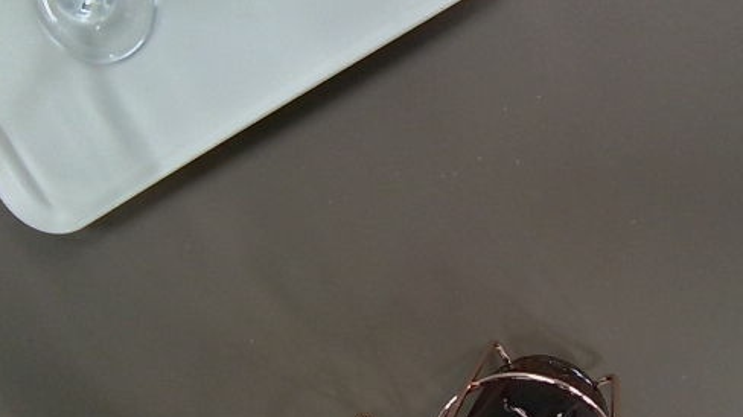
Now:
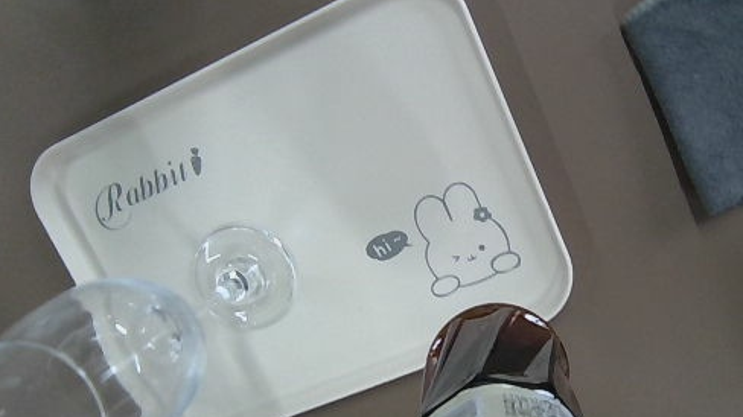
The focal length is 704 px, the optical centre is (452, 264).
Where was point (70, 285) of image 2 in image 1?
out of view
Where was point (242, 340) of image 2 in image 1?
[103, 80]
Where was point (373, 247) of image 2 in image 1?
out of view
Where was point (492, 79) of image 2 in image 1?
out of view
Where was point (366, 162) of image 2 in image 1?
out of view
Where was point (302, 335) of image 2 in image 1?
[175, 62]
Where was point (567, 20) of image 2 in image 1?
out of view
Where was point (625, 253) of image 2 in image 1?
out of view
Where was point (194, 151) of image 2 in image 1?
out of view
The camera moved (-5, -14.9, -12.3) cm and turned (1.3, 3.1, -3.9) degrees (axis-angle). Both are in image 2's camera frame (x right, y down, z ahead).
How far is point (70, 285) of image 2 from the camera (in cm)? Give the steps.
In image 1: out of view, so can't triangulate
Estimated depth ~ 48.3 cm
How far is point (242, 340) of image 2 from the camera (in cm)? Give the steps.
In image 1: (103, 80)
Lens distortion: small
Corrected for the turn = (103, 80) rotated by (-1.3, -3.1, 3.9) degrees = (70, 67)
Disparity in y = 67 - 340 = -273 px
Pixels from centre = 67 - 264 = -197 px
Depth = (focal length * move down - pixels from centre * move ahead) / disparity = (704 * (-14.9) - (-197) * (-12.3)) / (-273) = (-10489.6 - 2423.1) / (-273) = -12912.7 / (-273) = 47.3 cm
